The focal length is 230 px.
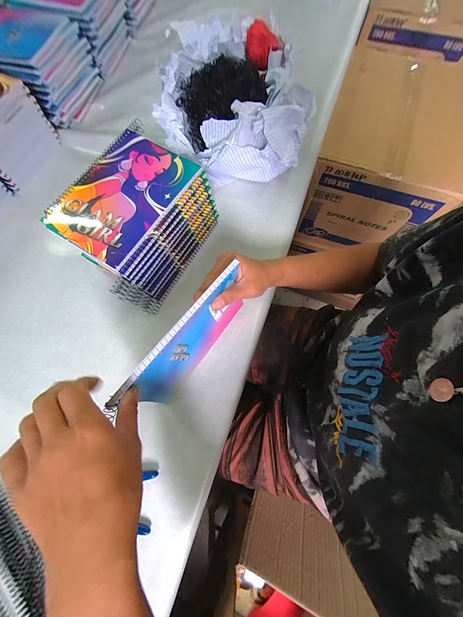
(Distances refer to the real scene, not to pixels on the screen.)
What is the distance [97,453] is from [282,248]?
15.26 inches

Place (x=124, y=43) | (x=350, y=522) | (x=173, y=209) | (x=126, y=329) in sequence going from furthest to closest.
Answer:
(x=124, y=43) > (x=126, y=329) > (x=173, y=209) > (x=350, y=522)

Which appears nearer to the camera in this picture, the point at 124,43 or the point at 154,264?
the point at 154,264

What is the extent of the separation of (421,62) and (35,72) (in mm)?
952

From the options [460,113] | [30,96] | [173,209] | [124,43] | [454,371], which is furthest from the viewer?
[460,113]

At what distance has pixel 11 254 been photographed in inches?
17.36

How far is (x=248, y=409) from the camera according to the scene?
0.491m

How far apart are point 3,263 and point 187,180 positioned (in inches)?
15.60

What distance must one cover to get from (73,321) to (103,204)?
203 millimetres

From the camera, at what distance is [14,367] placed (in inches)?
14.61

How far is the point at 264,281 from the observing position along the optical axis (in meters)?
0.302

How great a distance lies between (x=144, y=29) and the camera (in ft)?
1.967

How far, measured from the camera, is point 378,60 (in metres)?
0.614

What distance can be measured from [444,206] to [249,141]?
46.7cm

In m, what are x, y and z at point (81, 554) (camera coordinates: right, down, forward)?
(-0.088, 0.144, 0.133)

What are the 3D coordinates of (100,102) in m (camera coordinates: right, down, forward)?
(-0.310, -0.488, 0.543)

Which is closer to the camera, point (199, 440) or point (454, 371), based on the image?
point (454, 371)

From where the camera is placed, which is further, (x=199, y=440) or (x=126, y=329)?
(x=126, y=329)

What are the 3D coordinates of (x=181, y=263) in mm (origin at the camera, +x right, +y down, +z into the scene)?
(-87, -79, 397)

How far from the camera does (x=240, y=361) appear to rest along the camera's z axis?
1.189 feet

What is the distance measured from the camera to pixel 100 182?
33.6 cm

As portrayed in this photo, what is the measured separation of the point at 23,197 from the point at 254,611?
99.6 centimetres

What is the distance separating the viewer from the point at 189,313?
0.239 meters
